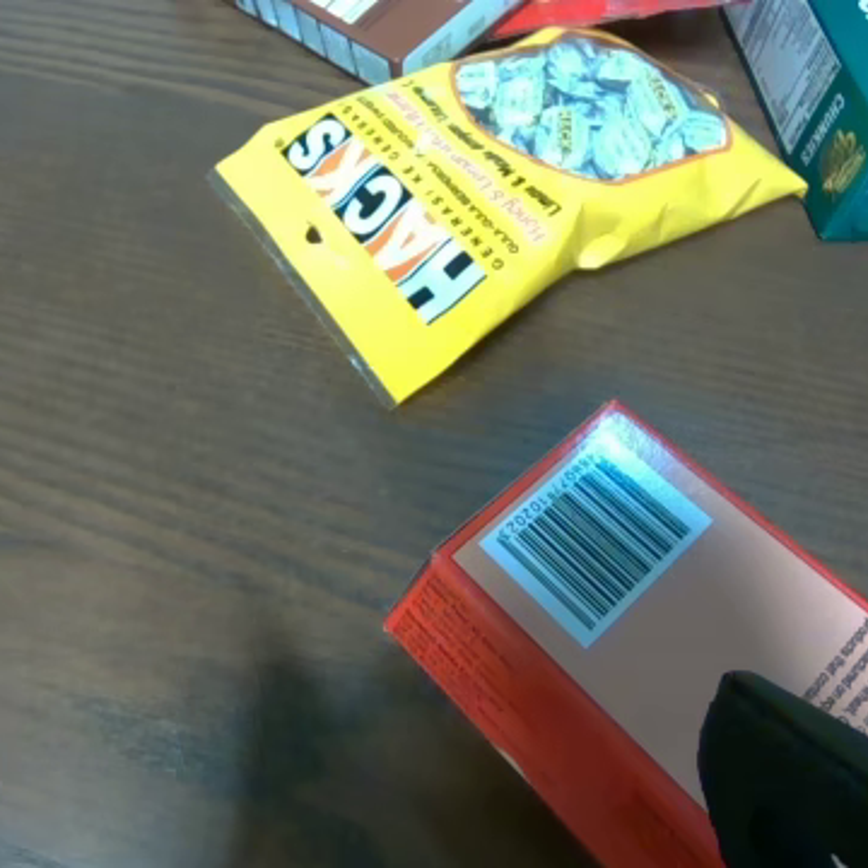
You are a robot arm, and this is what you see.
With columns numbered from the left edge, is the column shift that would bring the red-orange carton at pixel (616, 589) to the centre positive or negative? negative
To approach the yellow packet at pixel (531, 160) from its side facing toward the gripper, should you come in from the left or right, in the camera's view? left
